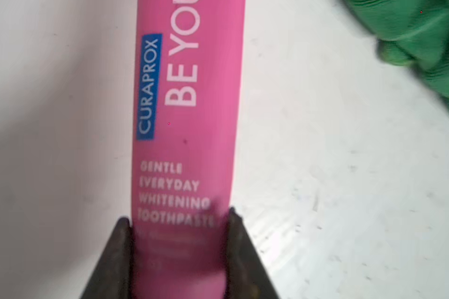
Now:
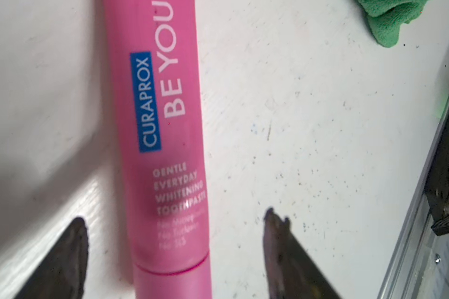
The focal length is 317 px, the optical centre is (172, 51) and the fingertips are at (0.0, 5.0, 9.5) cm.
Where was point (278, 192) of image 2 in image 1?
[334, 277]
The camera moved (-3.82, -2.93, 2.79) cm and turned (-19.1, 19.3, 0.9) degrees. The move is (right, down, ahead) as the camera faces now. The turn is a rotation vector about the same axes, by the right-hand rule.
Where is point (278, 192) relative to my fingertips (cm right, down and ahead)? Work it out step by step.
In image 1: (334, 277)
Lens distortion: small
Without the rotation = (334, 277) rotated by (19.1, -19.3, -0.9) degrees = (203, 130)
Parallax in x = 203 - 278 = -75 px
Pixels from centre = 203 - 172 = 31 px
Depth = (focal length * move right - pixels from centre * move ahead) / parallax = (317 * (-3.82) - 31 * 2.79) / (-75) = (-1210.94 - 86.49) / (-75) = -1297.43 / (-75) = 17.3 cm
Right of the camera ~ 5.8 cm
Down from the camera ~ 7.3 cm
Offset = (right, down, depth) - fingertips = (5.8, 7.3, 17.3) - (0.0, 5.0, 9.5) = (5.8, 2.3, 7.8) cm
Is that point where the fingertips would close? no
